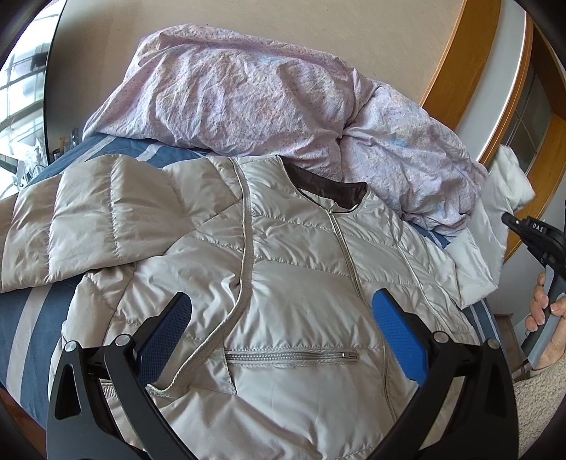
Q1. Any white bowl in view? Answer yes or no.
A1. no

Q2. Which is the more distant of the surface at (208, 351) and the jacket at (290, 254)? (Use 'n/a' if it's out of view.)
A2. the jacket at (290, 254)

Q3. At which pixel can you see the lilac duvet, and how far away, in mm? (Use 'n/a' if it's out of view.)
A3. (247, 95), 356 mm

